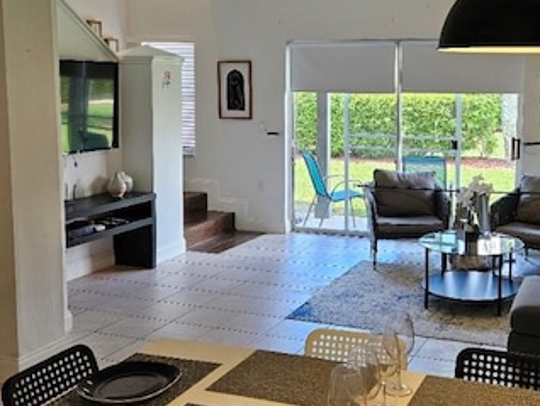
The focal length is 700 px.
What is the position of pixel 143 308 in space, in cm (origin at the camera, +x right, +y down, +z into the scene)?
(-90, 76, 542)

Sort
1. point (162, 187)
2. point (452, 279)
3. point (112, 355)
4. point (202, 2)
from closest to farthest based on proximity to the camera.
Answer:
point (112, 355)
point (452, 279)
point (162, 187)
point (202, 2)

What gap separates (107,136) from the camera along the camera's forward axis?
6.20 m

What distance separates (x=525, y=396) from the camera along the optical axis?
198 centimetres

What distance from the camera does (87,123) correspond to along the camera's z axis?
595 centimetres

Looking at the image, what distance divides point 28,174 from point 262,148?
3802 mm

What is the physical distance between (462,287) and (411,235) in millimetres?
1033

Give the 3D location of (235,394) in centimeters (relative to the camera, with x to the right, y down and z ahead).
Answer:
(-9, 54, 209)

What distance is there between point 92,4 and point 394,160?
3.52 metres

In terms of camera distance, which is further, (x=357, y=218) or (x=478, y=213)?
(x=357, y=218)

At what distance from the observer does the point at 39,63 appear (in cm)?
406

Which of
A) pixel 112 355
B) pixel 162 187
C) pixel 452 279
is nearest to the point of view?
pixel 112 355

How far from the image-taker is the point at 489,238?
5.30 metres

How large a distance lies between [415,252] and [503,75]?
1.90 m

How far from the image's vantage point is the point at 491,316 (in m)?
4.93

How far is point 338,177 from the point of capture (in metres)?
7.54

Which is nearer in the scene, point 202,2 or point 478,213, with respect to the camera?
point 478,213

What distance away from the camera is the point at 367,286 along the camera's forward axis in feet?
18.7

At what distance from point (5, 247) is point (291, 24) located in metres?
4.18

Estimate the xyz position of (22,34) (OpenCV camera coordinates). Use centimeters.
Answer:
(-131, -91, 394)

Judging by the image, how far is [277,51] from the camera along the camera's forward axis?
24.4 ft

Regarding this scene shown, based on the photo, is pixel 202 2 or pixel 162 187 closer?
pixel 162 187

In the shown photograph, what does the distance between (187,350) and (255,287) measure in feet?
11.1
